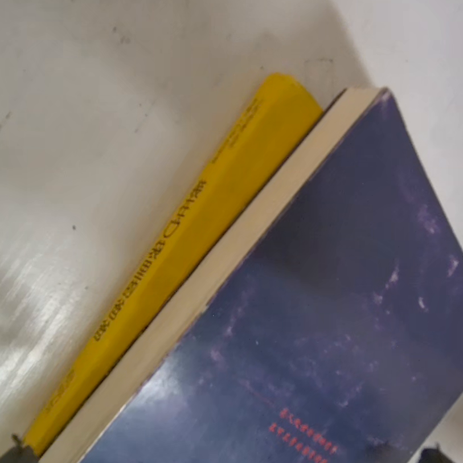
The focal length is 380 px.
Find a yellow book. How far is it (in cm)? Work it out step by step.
Position in the image: (282, 113)
Edges: (52, 393), (302, 86)
Size in pixels = √((302 - 52)² + (393 - 86)²) = 396 px
Real size ≈ 12.0 cm
Distance from the camera = focal length × real size / size in pixels = 380 × 12.0 / 396 = 11.5 cm
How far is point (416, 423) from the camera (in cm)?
17.1
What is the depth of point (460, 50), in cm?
15.5
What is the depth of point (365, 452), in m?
0.16
